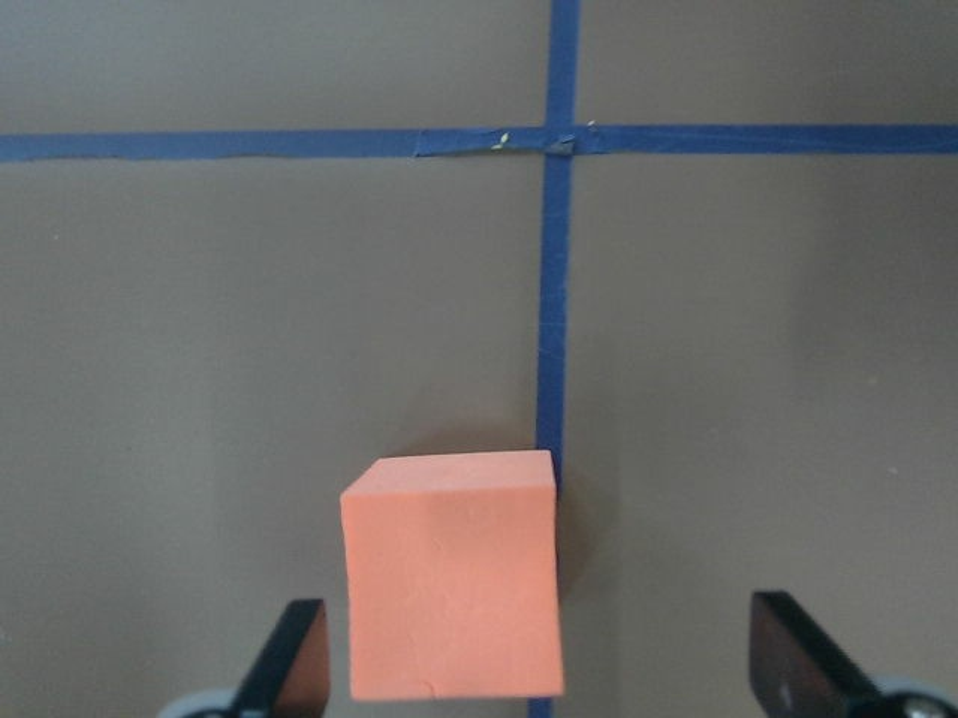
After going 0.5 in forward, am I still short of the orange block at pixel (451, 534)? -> Yes.
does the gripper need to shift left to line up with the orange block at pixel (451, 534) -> Yes.
